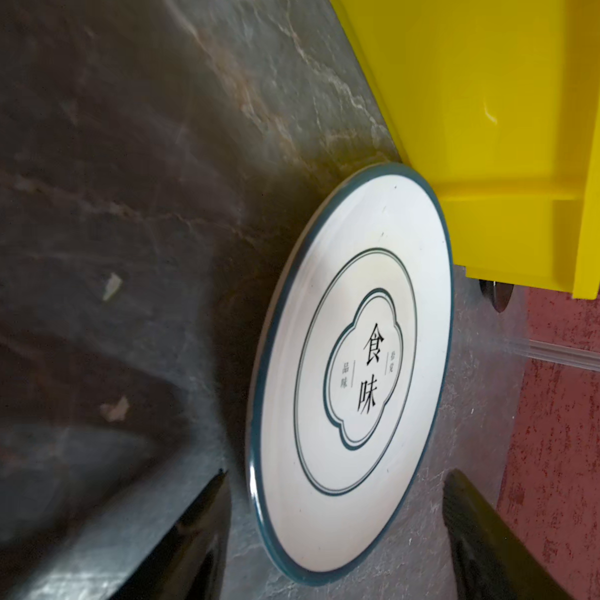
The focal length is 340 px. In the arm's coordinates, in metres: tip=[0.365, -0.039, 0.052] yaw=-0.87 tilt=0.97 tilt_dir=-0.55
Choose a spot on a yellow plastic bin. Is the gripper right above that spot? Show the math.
Yellow plastic bin: pixel (509, 86)
Where the gripper would land: (267, 455)
Error right in the picture ≈ 0.081 m
Error up in the picture ≈ 0.115 m
Picture right, in the arm's axes = (cos(yaw), sin(yaw)) = (cos(-0.87), sin(-0.87)) = (0.645, -0.764)
Picture up, in the arm's axes = (-sin(yaw), cos(yaw)) = (0.764, 0.645)
Move = error right × picture right + error up × picture up = 0.081 × (0.645, -0.764) + 0.115 × (0.764, 0.645) = (0.140, 0.012) m
New position = tip + move = (0.365, -0.039) + (0.140, 0.012) = (0.505, -0.027) m
Distance to move = √(0.140² + 0.012²) = 0.141 m
Lined up (within 0.02 m)? 0.141 ≥ 0.02, so no
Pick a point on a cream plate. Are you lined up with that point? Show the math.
Cream plate: pixel (356, 334)
Where the gripper would land: (267, 455)
Error right in the picture ≈ 0.065 m
Error up in the picture ≈ 0.020 m
Picture right, in the arm's axes = (cos(yaw), sin(yaw)) = (cos(-0.87), sin(-0.87)) = (0.645, -0.764)
Picture up, in the arm's axes = (-sin(yaw), cos(yaw)) = (0.764, 0.645)
Move = error right × picture right + error up × picture up = 0.065 × (0.645, -0.764) + 0.020 × (0.764, 0.645) = (0.057, -0.037) m
New position = tip + move = (0.365, -0.039) + (0.057, -0.037) = (0.422, -0.076) m
Distance to move = √(0.057² + (-0.037)²) = 0.068 m
Lined up (within 0.02 m)? 0.068 ≥ 0.02, so no
